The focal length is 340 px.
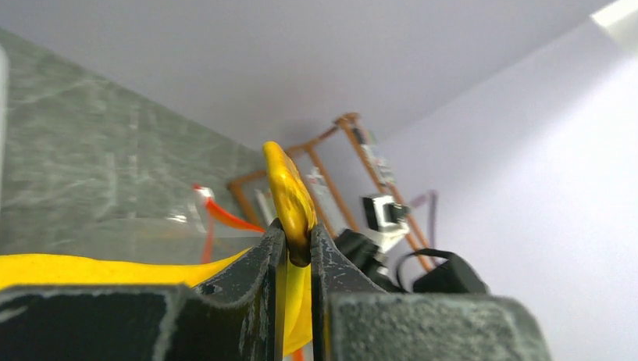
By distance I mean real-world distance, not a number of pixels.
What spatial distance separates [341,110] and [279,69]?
0.746 ft

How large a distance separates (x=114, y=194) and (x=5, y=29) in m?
0.305

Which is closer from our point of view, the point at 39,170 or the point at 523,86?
the point at 39,170

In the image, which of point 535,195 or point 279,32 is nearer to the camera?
point 279,32

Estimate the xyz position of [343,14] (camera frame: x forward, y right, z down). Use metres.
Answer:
(0.644, 0.047, -0.316)

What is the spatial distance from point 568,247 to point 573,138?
253 millimetres

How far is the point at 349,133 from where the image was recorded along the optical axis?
2.366ft

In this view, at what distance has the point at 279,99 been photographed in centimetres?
80.2

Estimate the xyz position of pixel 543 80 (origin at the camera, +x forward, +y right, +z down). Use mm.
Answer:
(856, 571, -255)

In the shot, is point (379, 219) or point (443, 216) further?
point (443, 216)

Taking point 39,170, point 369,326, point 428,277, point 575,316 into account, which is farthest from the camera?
point 575,316

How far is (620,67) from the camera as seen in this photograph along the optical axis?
774mm

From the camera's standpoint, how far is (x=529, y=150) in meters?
0.832

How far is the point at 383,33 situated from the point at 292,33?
0.634ft

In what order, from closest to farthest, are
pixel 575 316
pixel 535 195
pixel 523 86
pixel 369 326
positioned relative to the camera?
pixel 369 326 → pixel 575 316 → pixel 535 195 → pixel 523 86

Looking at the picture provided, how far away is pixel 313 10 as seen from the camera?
2.045 ft

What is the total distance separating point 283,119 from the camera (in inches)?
34.04

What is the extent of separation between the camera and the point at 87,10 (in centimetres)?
52.9

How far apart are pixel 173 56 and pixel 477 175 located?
769 millimetres

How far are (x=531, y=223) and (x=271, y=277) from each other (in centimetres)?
87.7

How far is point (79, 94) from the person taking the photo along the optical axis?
56.9 cm

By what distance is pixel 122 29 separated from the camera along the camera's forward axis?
56.8 centimetres

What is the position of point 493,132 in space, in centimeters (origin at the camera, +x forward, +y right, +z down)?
(89.1, 46.2, -12.7)
